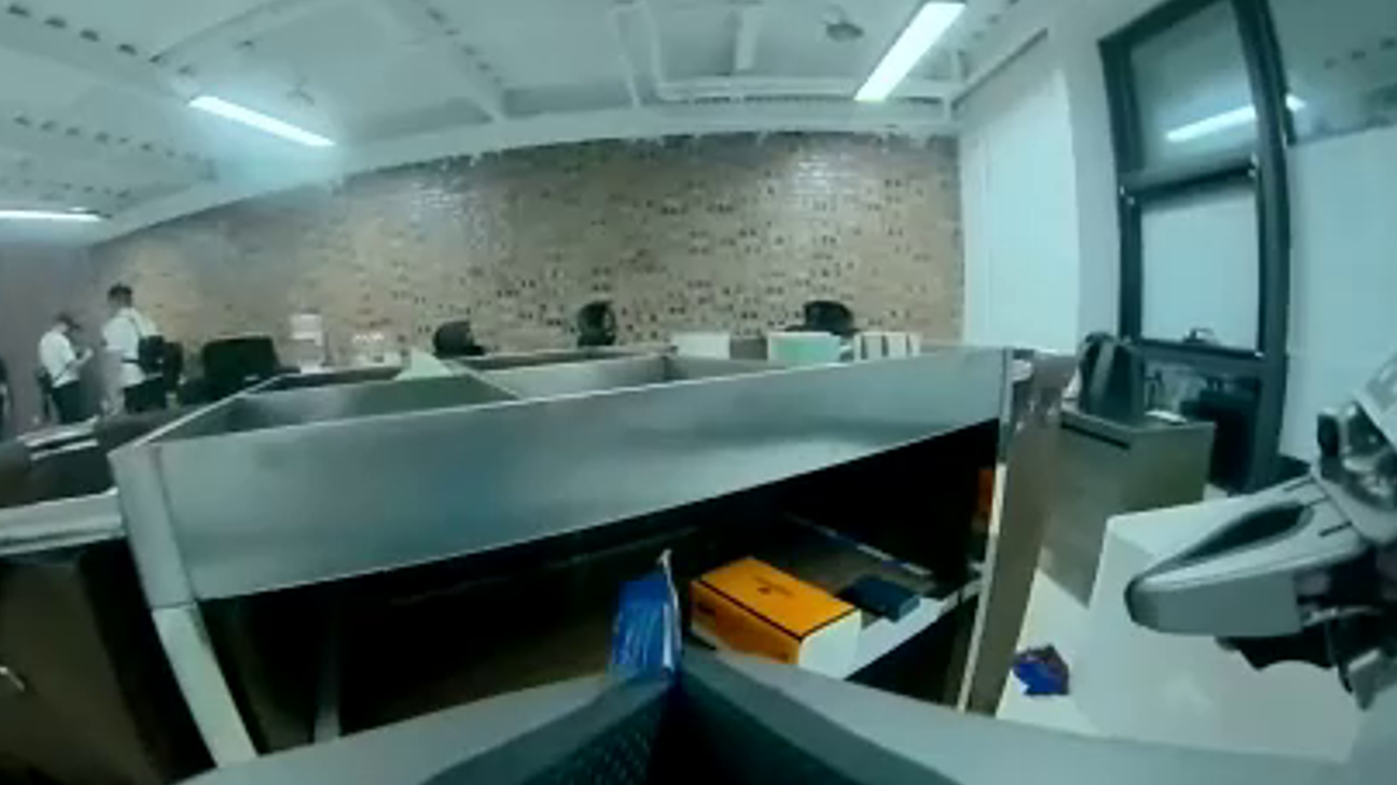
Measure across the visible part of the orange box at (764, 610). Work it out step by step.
True size ≈ 16.6 cm
Opposite edges: (694, 592), (858, 634)
Apparent size = √((858 - 694)² + (634 - 592)²) = 169 px
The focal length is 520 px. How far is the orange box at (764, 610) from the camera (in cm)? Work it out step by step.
Distance from the camera = focal length · true size / apparent size = 520 · 16.6 / 169 = 51.1 cm
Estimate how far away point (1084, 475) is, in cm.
171.0
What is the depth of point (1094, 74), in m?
2.104
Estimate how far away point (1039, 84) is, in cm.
235.9
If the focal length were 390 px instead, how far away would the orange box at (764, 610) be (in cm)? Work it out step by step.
Distance from the camera = focal length · true size / apparent size = 390 · 16.6 / 169 = 38.3 cm
